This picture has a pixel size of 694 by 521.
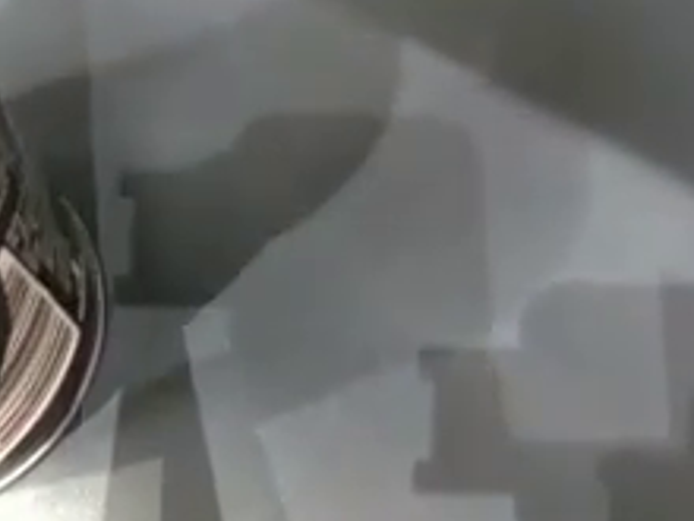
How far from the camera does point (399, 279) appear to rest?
7.19 inches

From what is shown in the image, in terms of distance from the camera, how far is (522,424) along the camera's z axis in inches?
6.76

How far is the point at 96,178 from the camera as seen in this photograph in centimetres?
19.1

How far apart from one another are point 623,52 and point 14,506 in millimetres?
139

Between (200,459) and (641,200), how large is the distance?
0.09 meters

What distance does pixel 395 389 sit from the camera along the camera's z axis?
0.17 m

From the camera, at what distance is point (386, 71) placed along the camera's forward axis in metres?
0.20

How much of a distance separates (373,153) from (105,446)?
0.07m

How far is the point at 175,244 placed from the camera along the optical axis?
0.19 meters

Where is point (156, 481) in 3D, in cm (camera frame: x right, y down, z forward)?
(-3.1, 3.6, 16.7)

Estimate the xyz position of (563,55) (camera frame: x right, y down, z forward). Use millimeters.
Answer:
(42, -39, 203)

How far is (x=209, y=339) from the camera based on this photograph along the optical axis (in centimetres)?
17.8

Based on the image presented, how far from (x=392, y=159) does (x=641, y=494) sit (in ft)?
0.24

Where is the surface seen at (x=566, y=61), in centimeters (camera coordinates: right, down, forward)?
(4.2, -3.8, 20.2)

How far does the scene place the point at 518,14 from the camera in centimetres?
20.6

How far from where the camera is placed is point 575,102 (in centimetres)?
19.8
